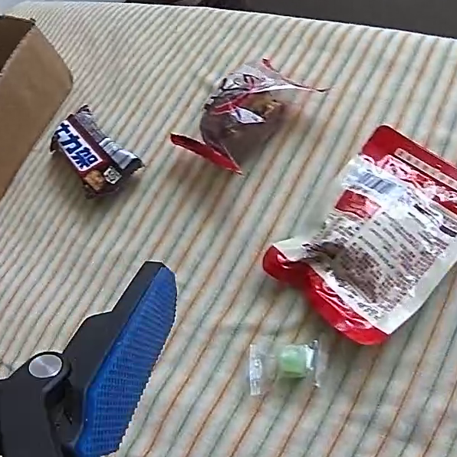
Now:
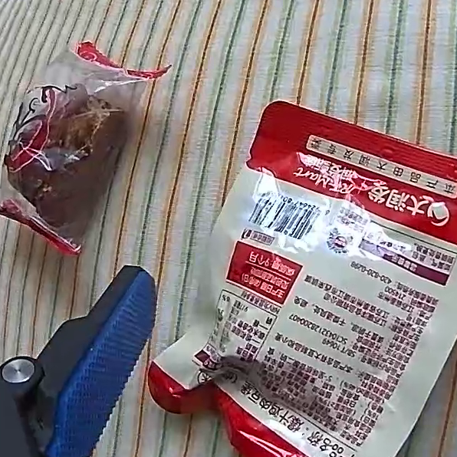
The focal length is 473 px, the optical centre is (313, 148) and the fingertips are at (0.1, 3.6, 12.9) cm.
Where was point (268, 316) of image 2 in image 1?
[357, 226]
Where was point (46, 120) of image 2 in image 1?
[248, 92]
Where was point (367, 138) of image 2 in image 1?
[429, 157]
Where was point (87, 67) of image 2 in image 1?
[269, 73]
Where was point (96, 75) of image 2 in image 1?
[274, 80]
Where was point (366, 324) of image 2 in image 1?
[407, 245]
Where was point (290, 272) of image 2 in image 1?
[374, 208]
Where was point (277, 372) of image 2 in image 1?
[353, 257]
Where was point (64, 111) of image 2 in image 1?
[256, 91]
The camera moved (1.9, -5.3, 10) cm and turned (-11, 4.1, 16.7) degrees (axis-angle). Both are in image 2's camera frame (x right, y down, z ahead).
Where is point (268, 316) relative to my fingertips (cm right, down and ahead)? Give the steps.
Same point in image 1: (357, 226)
Lens distortion: small
With the camera's turn undone = (357, 226) rotated by (11, -4.1, -16.7) degrees = (330, 125)
Parallax in y = 125 - 316 = -191 px
Pixels from centre = 125 - 148 = -23 px
Depth = (focal length * move down - pixels from centre * move ahead) / parallax = (473 * (-5.3) - (-23) * 10) / (-191) = (-2506.9 - (-230)) / (-191) = -2276.9 / (-191) = 11.9 cm
Right of the camera ~ -1.2 cm
Down from the camera ~ 4.4 cm
From the fingertips = (right, down, depth) - fingertips = (-1.2, 4.4, 11.9) - (0.1, 3.6, 12.9) = (-1.3, 0.8, -1.0) cm
Between the fingers? yes
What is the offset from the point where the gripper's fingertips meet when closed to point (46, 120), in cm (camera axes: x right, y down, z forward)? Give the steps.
Same point in image 1: (248, 92)
Lens distortion: too large to triangulate
Estimated depth ~ 13.6 cm
Right of the camera ~ -8.7 cm
Down from the camera ~ -0.9 cm
From the fingertips = (right, down, depth) - fingertips = (-8.7, -0.9, 13.6) - (0.1, 3.6, 12.9) = (-8.8, -4.5, 0.7) cm
Between the fingers? no
